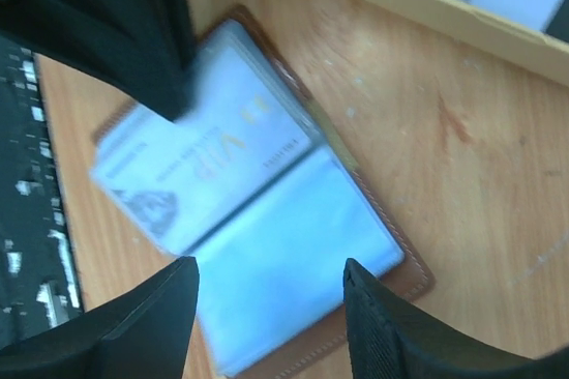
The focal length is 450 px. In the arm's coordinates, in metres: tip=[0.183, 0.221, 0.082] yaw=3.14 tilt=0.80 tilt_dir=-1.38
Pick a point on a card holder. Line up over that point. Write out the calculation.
Card holder: at (408, 279)
Spot straight below the gripper: (288, 248)
Error right in the image ≈ 0.052 m
Error up in the image ≈ -0.016 m
Image right, in the arm's axes = (cos(yaw), sin(yaw)) = (cos(3.14), sin(3.14)) = (-1.000, 0.002)
Image up, in the arm's axes = (-sin(yaw), cos(yaw)) = (-0.002, -1.000)
Move = error right * image right + error up * image up = 0.052 * (-1.000, 0.002) + (-0.016) * (-0.002, -1.000) = (-0.052, 0.016) m
New position = tip + move = (0.183, 0.221) + (-0.052, 0.016) = (0.131, 0.237) m
Distance to move = sqrt((-0.052)^2 + 0.016^2) = 0.054 m
Lined up before moving (within 0.02 m)? 0.054 >= 0.02, so no
